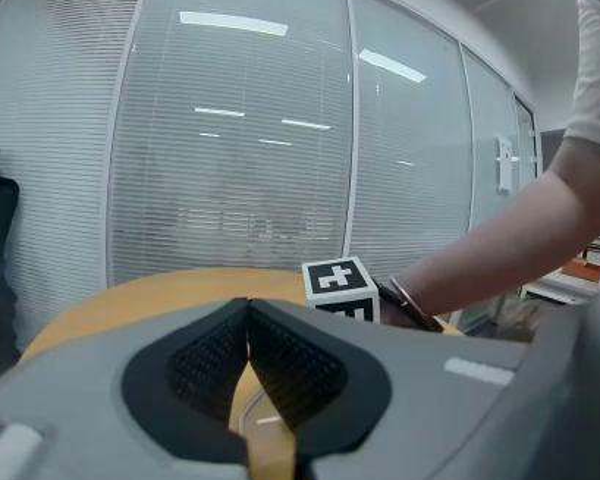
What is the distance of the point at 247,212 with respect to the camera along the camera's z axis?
0.925 metres

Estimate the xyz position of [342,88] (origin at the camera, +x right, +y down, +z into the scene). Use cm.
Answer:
(24.8, -73.6, 96.2)

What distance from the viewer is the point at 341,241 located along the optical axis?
1.132 metres

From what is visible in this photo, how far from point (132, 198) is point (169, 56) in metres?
0.663

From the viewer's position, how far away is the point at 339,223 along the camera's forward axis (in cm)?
110.6

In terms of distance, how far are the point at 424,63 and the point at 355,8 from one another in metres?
0.589

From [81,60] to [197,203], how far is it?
0.896 m

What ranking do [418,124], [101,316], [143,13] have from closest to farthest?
[101,316] → [143,13] → [418,124]

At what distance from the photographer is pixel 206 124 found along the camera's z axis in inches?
30.41

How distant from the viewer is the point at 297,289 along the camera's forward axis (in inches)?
31.54

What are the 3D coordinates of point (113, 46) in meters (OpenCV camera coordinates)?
(-0.790, -0.835, 0.507)

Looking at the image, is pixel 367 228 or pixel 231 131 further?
pixel 367 228

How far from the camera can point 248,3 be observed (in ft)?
2.245

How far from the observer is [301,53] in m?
0.846

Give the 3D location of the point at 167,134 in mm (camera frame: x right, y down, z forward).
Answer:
(-531, -422, 724)

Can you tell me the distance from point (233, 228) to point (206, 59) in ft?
2.540

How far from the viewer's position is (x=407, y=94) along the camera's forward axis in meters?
1.122

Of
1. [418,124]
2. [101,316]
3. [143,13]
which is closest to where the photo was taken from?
[101,316]

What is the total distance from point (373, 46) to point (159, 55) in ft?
3.804

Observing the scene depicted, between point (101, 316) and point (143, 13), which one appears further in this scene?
point (143, 13)

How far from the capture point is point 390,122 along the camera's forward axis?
1105 millimetres

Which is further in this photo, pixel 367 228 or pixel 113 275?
pixel 367 228

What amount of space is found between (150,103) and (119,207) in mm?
473
